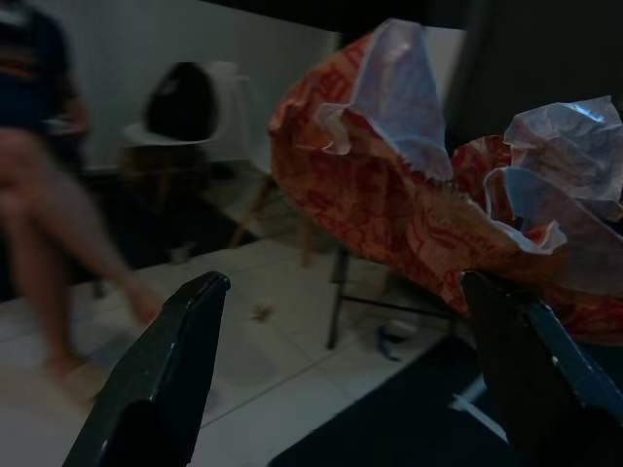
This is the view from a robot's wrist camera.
Question: From the camera's point of view, which is nearer: the point at (52, 413) or the point at (503, 288)?
Answer: the point at (503, 288)

Question: I'd like to know the distance between the point at (14, 207) and the point at (371, 189).
Answer: approximately 104.3 cm

Question: At what distance from the camera does the point at (114, 377) appear?
Answer: approximately 6.9 cm

